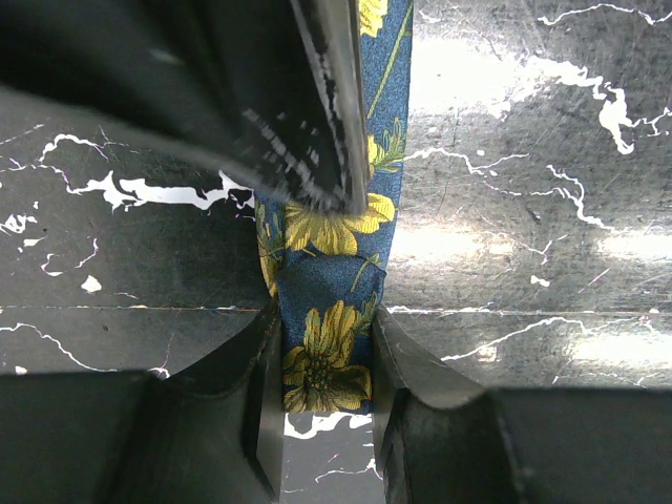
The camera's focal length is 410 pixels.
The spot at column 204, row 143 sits 7 centimetres from the camera.
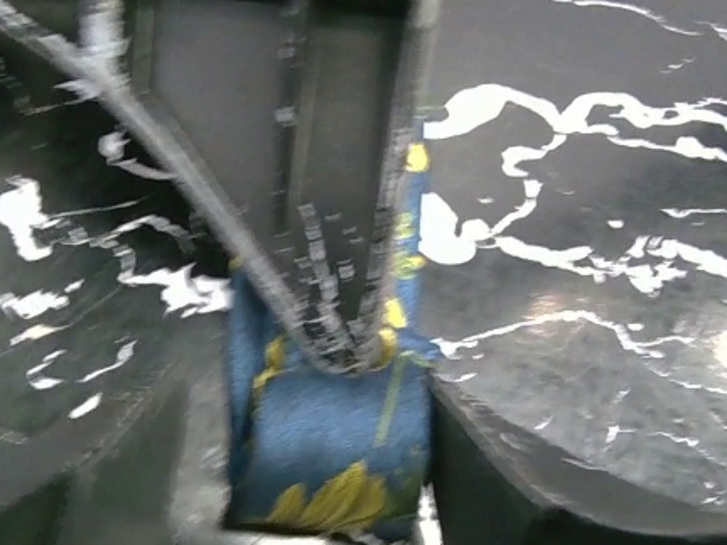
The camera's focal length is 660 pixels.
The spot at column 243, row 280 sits 16 centimetres from the camera.
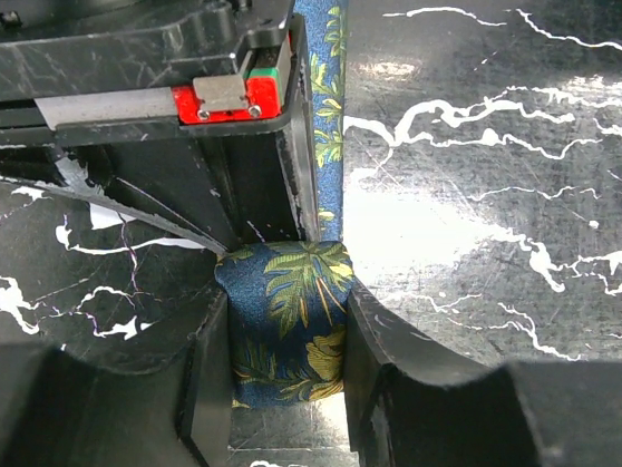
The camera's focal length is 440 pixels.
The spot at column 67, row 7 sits 8 centimetres from the camera.
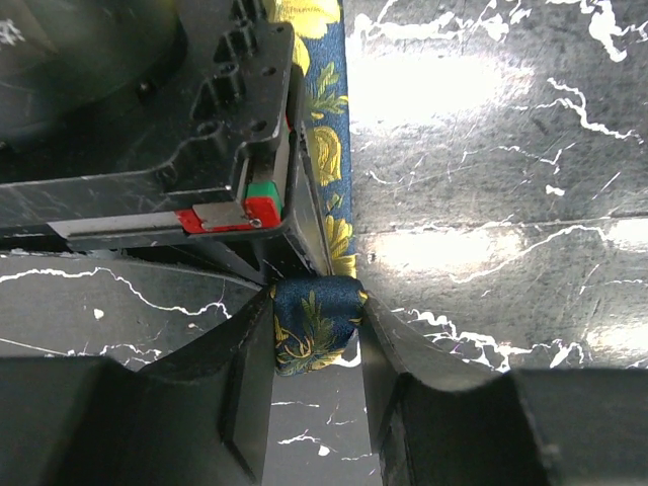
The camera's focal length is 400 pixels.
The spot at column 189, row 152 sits 7 centimetres from the camera.
